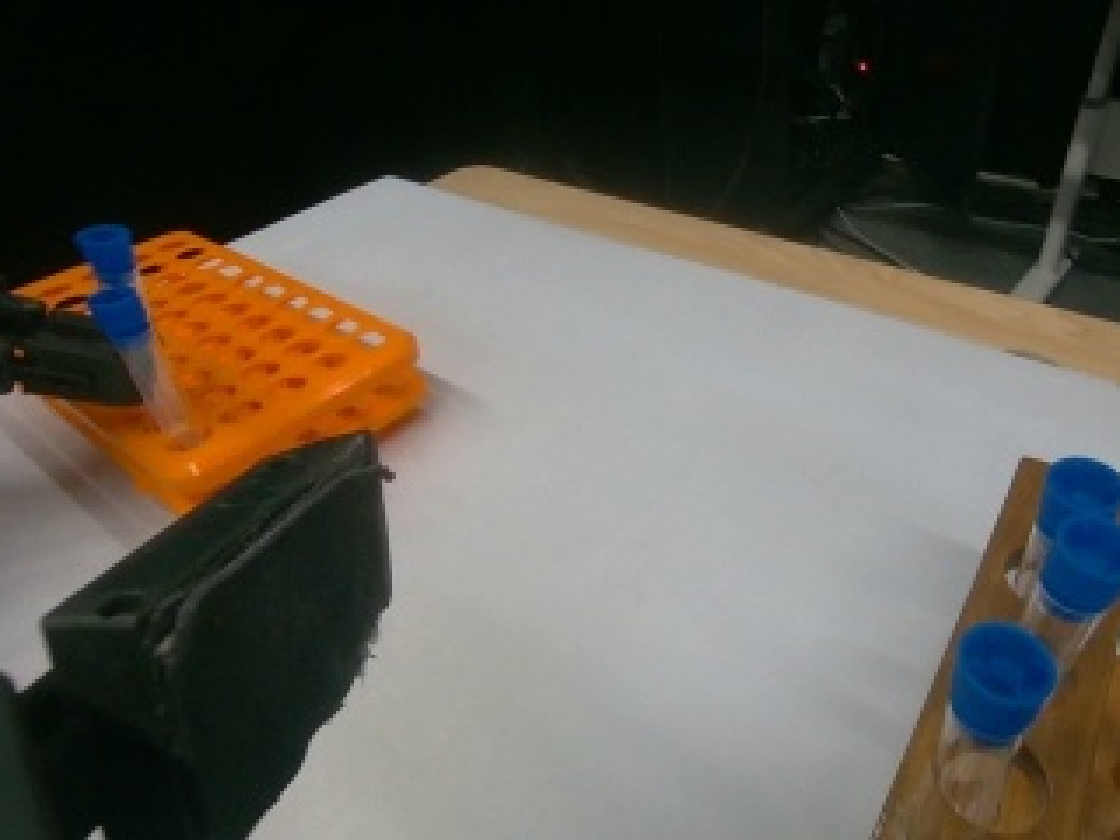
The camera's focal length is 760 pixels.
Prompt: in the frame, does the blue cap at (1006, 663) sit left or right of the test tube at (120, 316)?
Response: right

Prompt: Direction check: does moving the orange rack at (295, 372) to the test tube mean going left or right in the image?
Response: left

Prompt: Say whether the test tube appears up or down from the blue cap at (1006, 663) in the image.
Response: up

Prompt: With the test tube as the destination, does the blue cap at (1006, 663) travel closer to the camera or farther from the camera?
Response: farther

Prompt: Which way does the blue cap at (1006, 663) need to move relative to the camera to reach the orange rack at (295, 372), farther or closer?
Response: farther

